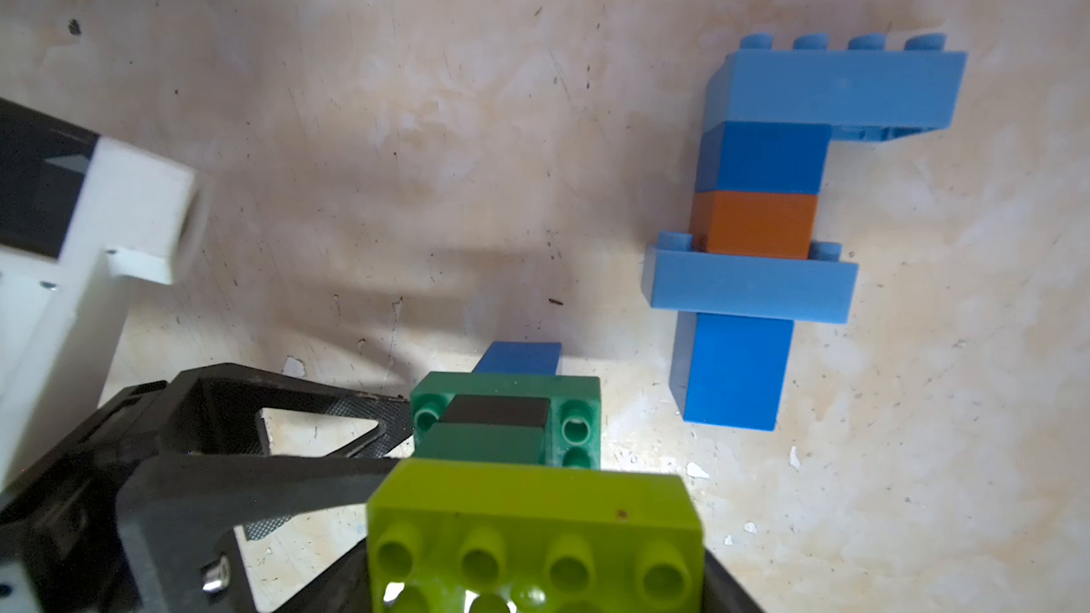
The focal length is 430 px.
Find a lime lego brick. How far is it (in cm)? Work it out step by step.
Pixel: (569, 554)
Edge pixels: (369, 564), (701, 586)
Size in the image = √((701 - 369)² + (586 - 564)²) = 333 px
Physical size ≈ 6.1 cm
Distance from the camera = focal length × physical size / size in the image = 430 × 6.1 / 333 = 7.9 cm
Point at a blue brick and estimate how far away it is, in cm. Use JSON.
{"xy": [754, 156], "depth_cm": 13.7}
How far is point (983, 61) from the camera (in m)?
0.148
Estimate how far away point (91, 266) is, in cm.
10.8
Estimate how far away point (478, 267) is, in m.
0.190
